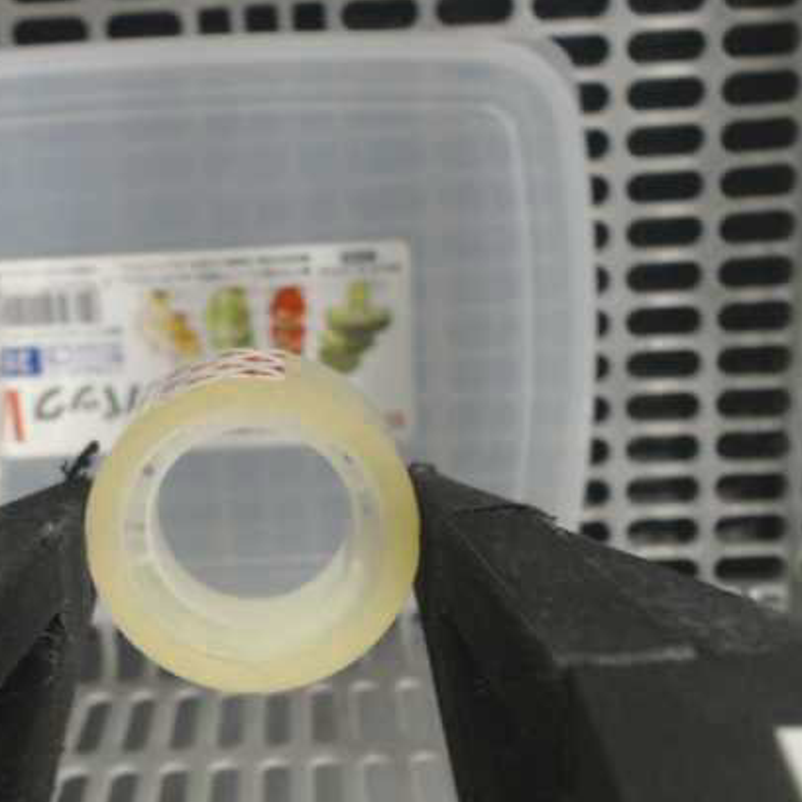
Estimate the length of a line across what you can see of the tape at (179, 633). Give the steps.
Actual size ≈ 4.1 cm
Opposite edges: (93, 578), (403, 470)
Size in pixels = √((403 − 93)² + (578 − 470)²) = 328 px
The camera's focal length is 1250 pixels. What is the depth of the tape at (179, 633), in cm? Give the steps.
Depth = focal length × actual size ÷ size in pixels = 1250 × 4.1 ÷ 328 = 15.6 cm
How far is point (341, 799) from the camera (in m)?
0.36
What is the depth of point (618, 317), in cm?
40.3
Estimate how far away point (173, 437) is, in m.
0.16
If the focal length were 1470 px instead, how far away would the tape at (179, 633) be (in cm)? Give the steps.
Depth = focal length × actual size ÷ size in pixels = 1470 × 4.1 ÷ 328 = 18.4 cm
